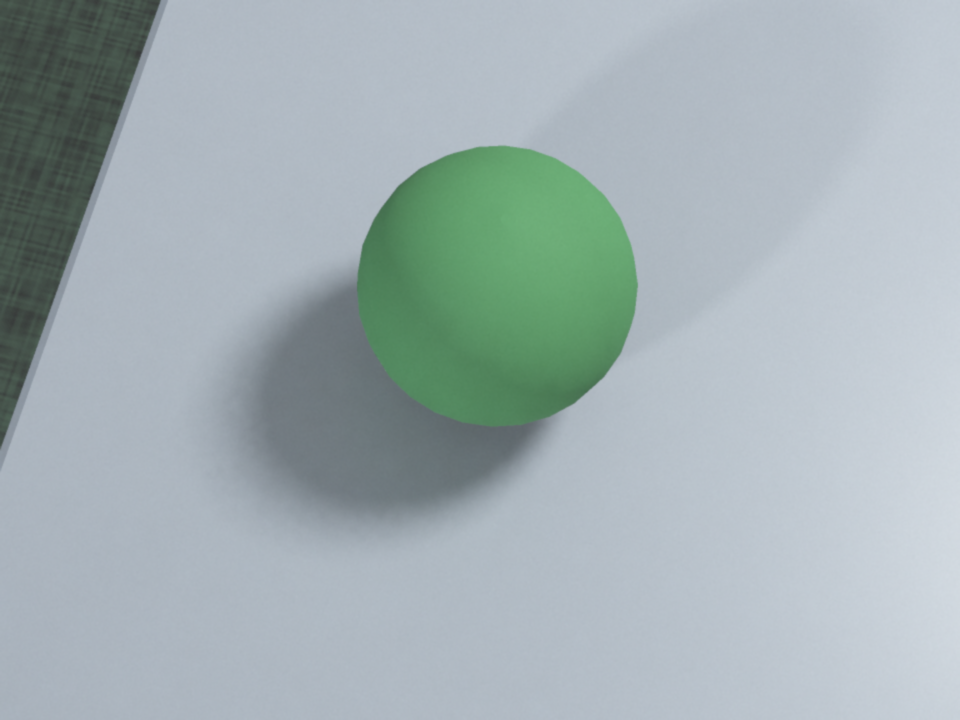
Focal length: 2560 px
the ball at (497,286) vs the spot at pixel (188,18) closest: the ball at (497,286)
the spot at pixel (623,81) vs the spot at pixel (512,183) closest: the spot at pixel (512,183)
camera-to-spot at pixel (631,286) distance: 50.9 cm
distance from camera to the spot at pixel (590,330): 49.9 cm
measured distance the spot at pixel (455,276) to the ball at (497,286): 0.8 cm
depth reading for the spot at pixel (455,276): 49.2 cm
